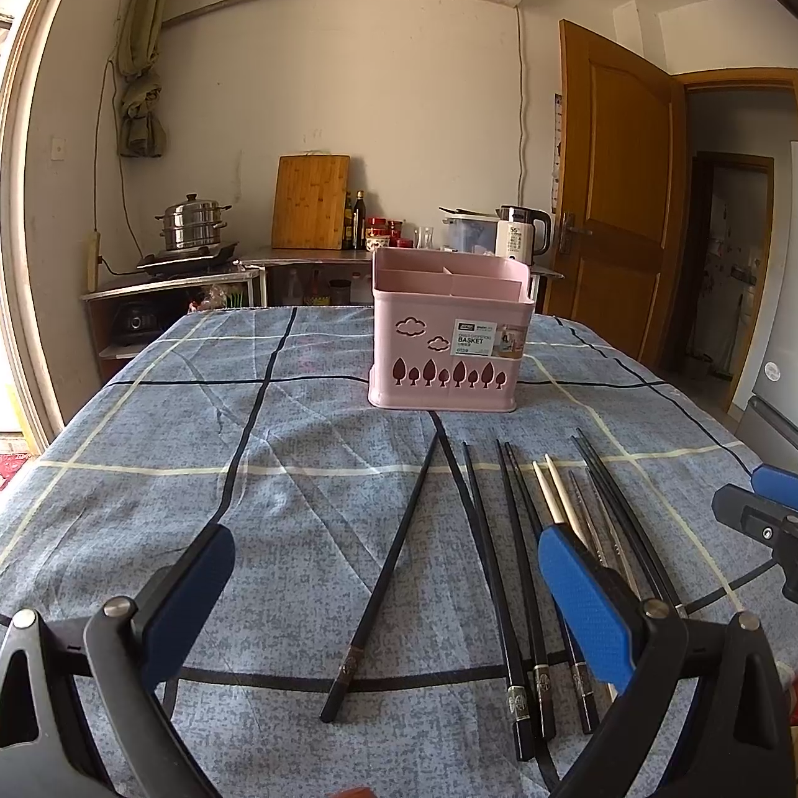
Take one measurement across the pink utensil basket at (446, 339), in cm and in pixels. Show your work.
Physical size ≈ 13.8 cm
Opposite edges: (373, 327), (527, 334)
Apparent size = sqrt((527 - 373)^2 + (334 - 327)^2) = 154 px
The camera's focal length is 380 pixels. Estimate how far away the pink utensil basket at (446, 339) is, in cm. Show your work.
Depth = focal length * physical size / apparent size = 380 * 13.8 / 154 = 34.1 cm
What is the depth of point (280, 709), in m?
0.121
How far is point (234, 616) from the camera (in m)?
0.159
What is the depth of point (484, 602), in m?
0.179
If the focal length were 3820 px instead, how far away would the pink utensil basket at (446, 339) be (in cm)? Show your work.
Depth = focal length * physical size / apparent size = 3820 * 13.8 / 154 = 342.3 cm
